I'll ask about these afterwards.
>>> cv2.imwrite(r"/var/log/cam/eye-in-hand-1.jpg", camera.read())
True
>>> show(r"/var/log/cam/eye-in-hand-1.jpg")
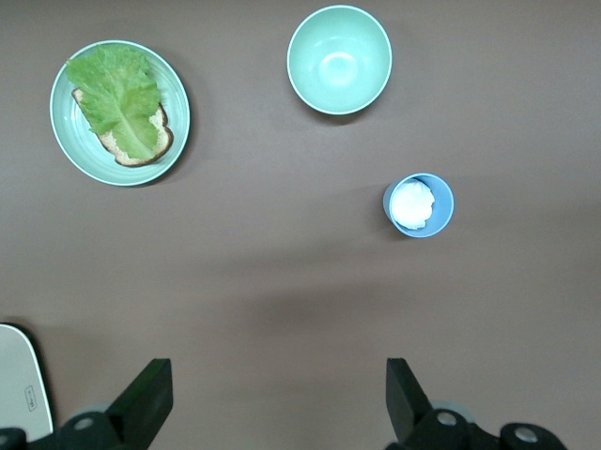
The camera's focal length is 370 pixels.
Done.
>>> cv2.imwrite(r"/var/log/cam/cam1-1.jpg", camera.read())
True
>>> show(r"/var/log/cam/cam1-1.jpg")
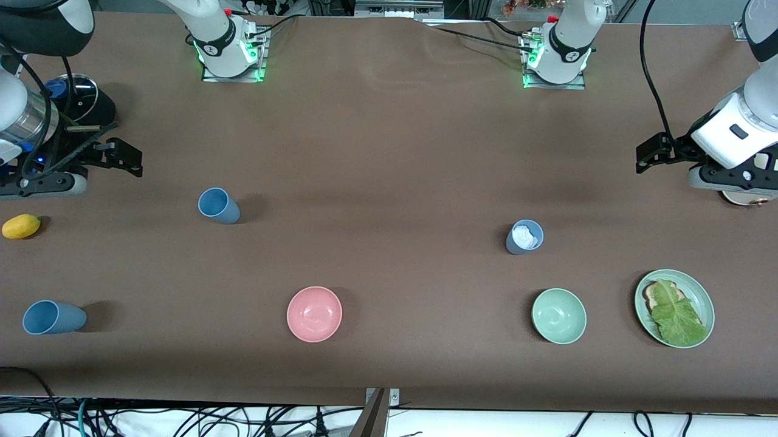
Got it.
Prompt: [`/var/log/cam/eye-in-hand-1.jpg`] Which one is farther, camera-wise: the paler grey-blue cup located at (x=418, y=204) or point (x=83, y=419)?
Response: the paler grey-blue cup located at (x=418, y=204)

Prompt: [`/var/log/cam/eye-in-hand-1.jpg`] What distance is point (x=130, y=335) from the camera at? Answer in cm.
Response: 58.4 centimetres

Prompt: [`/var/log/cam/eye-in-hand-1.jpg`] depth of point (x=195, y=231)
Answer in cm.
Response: 55.6 centimetres

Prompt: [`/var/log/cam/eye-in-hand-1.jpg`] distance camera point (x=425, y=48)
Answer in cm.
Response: 50.9 centimetres

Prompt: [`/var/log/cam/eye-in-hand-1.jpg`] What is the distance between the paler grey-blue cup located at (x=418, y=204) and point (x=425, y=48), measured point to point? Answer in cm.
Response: 22.2 centimetres

